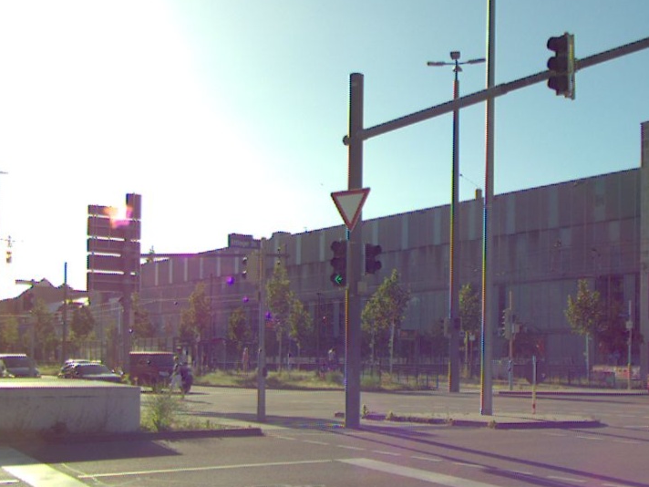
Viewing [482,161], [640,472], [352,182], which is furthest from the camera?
[482,161]

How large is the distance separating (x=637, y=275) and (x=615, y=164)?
945 centimetres

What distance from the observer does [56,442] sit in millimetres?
11686

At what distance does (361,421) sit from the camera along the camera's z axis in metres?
16.0

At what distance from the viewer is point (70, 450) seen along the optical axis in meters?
11.0

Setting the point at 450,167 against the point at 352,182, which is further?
the point at 450,167

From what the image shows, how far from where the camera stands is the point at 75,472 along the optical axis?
367 inches

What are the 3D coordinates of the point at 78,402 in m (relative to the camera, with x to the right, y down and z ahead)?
(-3.63, 2.26, 13.00)

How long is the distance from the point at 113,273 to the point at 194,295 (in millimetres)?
27620

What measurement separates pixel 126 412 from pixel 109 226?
20.6m

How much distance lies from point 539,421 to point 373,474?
828 centimetres

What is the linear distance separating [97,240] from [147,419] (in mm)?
20156

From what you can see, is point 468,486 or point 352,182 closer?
point 468,486

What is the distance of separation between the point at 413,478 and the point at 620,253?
71226 millimetres

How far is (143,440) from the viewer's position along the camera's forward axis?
1217cm

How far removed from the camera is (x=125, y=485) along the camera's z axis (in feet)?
28.4

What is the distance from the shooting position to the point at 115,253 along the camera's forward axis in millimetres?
33067

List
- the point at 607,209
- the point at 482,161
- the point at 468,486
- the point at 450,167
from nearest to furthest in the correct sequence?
the point at 468,486 → the point at 482,161 → the point at 450,167 → the point at 607,209

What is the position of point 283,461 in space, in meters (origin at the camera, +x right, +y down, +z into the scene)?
(-0.49, 2.46, 10.30)

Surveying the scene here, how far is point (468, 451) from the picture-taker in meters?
11.7

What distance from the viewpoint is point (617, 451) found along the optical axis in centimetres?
1236

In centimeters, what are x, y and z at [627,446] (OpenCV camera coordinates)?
(442, 285, 1295)

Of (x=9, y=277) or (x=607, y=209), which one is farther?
(x=607, y=209)
